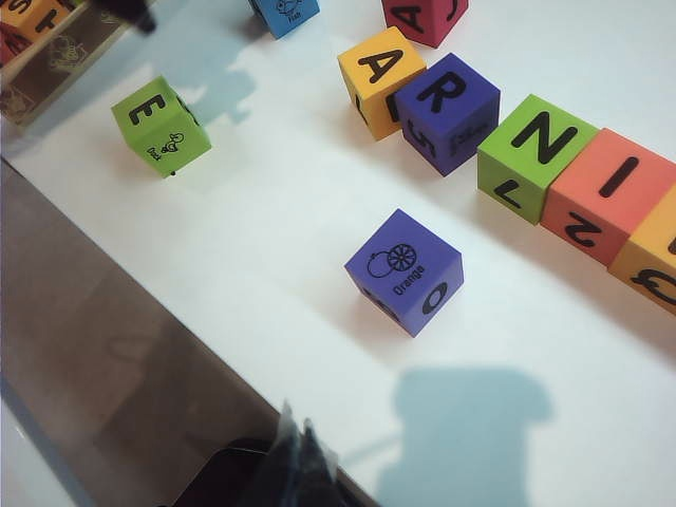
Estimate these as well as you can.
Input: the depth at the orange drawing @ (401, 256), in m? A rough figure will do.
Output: approx. 0.29 meters
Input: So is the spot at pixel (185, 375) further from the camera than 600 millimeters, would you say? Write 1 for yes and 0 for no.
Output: 1
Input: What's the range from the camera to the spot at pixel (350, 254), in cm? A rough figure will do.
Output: approx. 36 centimeters
